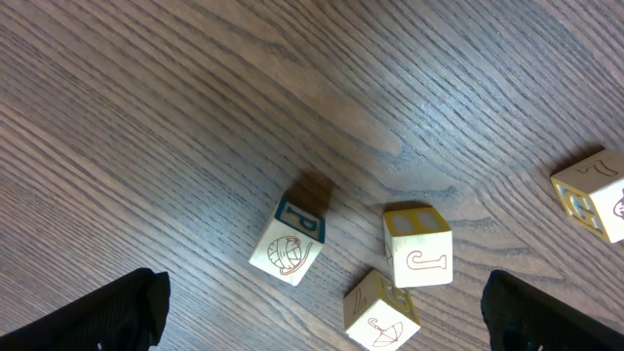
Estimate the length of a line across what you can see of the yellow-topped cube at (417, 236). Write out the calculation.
Real size: about 4.4 cm
Endpoints: (415, 206), (422, 285)
Size in the image = sqrt((422 - 415)^2 + (285 - 206)^2) = 79 px
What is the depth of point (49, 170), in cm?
19.1
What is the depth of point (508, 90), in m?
0.16
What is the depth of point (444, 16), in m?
0.15
